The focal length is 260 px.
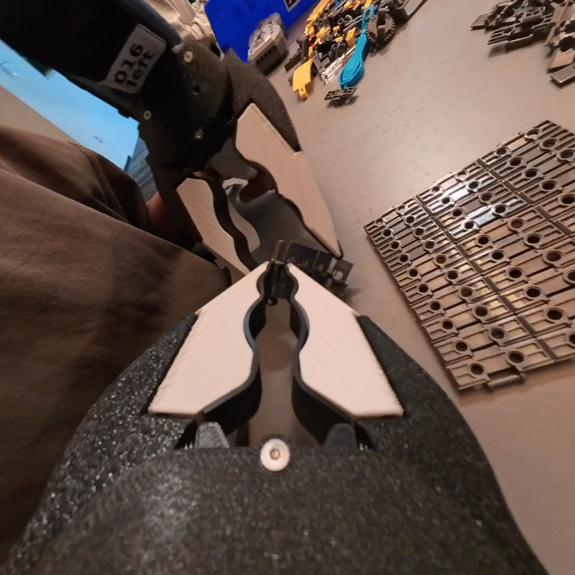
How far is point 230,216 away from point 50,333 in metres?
0.137

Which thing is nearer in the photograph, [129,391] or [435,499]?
[435,499]

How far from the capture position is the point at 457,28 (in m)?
0.236

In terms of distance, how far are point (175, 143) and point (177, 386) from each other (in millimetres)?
160

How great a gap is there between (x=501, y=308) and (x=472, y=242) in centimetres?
4.0

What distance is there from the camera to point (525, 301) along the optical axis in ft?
0.413

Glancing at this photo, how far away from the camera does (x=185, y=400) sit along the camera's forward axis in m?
0.065

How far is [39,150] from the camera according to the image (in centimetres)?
24.4

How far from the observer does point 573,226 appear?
0.422ft

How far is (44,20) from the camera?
96 millimetres

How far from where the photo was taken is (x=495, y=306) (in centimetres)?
13.0

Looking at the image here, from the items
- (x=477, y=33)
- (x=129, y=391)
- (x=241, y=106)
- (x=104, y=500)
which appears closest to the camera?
(x=104, y=500)

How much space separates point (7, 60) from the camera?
280.8 cm

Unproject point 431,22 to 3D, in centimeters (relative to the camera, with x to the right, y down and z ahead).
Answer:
(13.9, -25.7, 25.9)

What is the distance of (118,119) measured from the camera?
380.7 cm

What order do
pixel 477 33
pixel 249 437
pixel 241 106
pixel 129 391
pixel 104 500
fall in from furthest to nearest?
pixel 477 33 > pixel 249 437 > pixel 241 106 > pixel 129 391 > pixel 104 500

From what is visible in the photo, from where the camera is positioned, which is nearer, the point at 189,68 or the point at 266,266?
the point at 266,266

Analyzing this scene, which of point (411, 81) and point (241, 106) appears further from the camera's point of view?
point (411, 81)

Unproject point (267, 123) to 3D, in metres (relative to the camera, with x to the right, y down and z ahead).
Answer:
(-0.012, -0.094, 0.149)

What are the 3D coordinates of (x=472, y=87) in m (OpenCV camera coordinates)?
(0.139, -0.151, 0.202)

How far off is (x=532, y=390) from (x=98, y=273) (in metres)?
0.277

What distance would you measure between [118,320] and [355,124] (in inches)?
10.93

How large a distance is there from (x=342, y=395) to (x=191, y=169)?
0.559 ft
